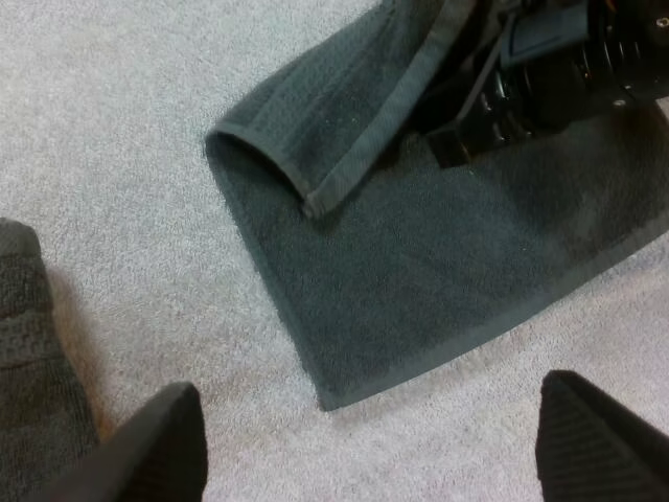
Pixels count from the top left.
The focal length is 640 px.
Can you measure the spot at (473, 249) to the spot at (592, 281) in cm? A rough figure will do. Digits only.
8
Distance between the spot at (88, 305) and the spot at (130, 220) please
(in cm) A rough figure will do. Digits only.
5
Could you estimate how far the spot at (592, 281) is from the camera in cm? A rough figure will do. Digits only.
41
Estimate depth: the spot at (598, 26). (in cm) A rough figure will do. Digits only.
27
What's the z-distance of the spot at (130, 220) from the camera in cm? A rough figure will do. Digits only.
36
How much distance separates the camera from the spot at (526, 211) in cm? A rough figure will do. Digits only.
41
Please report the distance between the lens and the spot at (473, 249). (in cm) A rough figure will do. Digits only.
40
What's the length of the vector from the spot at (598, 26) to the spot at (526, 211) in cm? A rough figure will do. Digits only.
15
